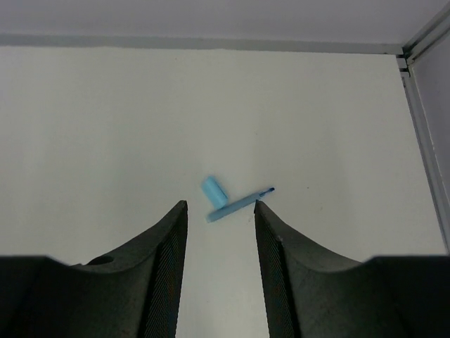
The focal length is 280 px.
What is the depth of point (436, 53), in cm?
47.1
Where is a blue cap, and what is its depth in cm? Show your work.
Position in the image: (211, 188)
Edges: (205, 179), (224, 206)
Apparent size = √((224 - 205)² + (206 - 179)²) = 33 px
Physical size ≈ 4.4 cm
Depth = focal length × physical size / apparent size = 280 × 4.4 / 33 = 37.3 cm
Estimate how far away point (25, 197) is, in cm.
36.2
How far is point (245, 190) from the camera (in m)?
0.40
